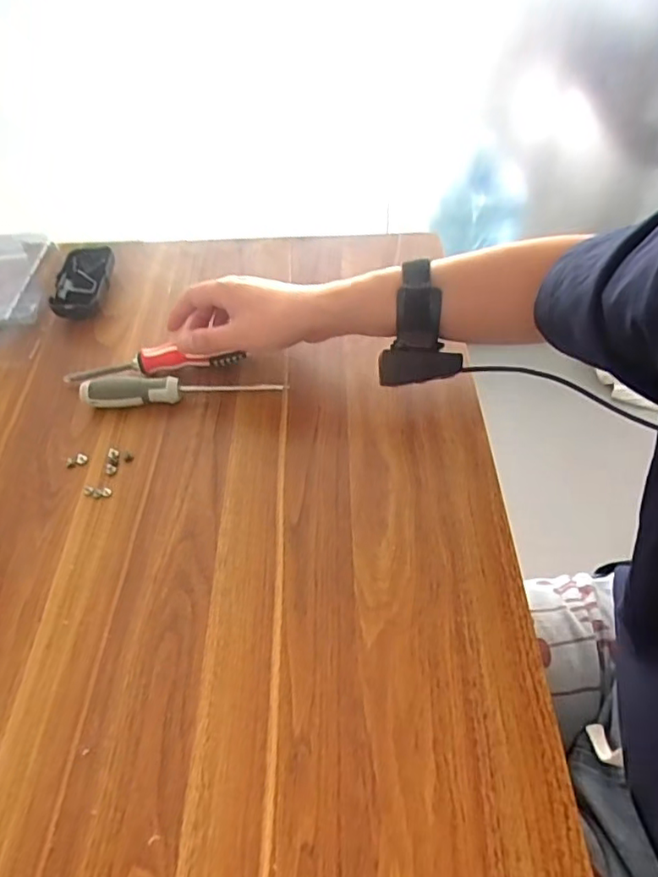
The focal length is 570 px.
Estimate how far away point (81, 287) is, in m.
0.65
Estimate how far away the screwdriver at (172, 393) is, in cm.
54.0
